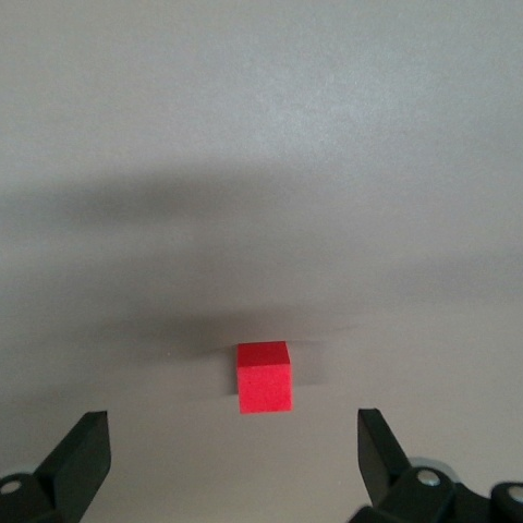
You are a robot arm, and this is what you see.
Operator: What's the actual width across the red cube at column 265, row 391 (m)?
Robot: ~0.035 m
